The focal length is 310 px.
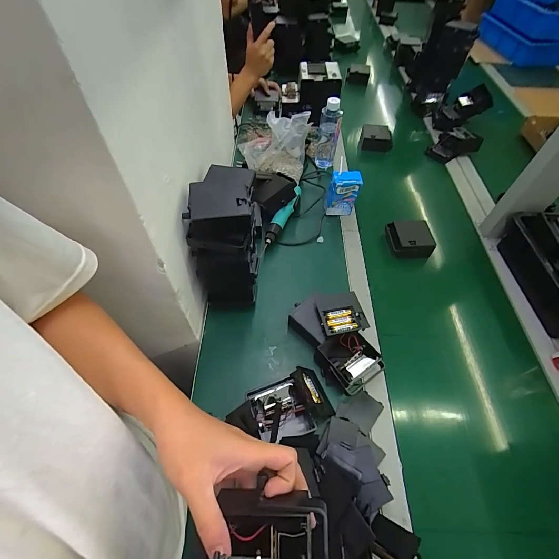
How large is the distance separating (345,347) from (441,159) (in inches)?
29.75

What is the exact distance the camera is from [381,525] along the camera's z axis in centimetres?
41.1

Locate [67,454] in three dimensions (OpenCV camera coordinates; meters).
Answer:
(-0.159, 0.131, 0.231)

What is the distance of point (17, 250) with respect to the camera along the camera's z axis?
0.246 meters

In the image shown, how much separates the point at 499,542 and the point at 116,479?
816 mm

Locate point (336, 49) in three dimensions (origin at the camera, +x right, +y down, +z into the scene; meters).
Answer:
(0.274, -1.103, 1.476)

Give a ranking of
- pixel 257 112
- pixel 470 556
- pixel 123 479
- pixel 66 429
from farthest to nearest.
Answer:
pixel 257 112 > pixel 470 556 > pixel 123 479 > pixel 66 429

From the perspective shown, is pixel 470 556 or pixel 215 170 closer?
pixel 215 170

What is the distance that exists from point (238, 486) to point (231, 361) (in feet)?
0.982

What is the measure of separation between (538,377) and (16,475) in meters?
0.822

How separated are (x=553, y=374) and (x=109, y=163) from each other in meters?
0.793

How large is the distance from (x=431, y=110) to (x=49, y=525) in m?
1.408

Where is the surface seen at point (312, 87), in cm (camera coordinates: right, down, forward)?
(10.4, -60.9, 97.6)

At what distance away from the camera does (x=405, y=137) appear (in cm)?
125.6

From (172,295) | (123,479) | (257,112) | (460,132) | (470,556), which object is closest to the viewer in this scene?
(123,479)

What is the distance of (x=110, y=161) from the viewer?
276 mm

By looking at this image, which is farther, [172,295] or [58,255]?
[172,295]

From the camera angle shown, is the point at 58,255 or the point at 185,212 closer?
the point at 58,255

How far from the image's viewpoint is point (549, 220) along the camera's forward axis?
63.4 cm

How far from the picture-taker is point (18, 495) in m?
0.183

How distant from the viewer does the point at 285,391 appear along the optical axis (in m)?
0.502

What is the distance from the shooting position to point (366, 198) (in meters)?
1.014

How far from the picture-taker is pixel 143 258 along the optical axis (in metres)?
0.394
